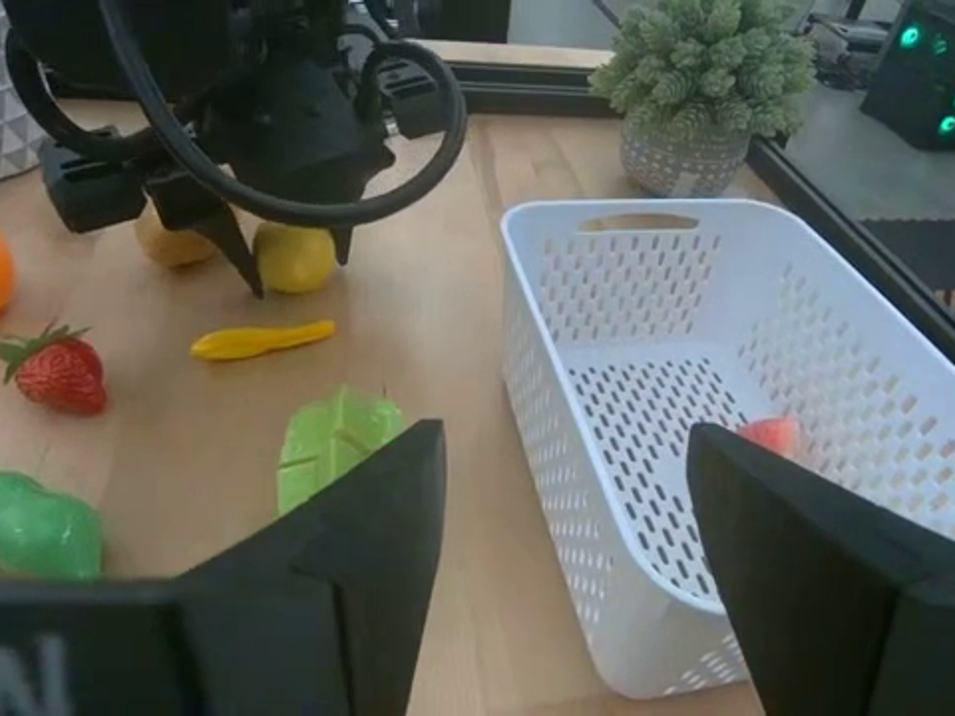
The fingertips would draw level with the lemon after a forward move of 243 mm.
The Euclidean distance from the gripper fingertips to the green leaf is 149 mm.
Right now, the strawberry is 254 mm from the gripper tips.
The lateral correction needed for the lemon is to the left.
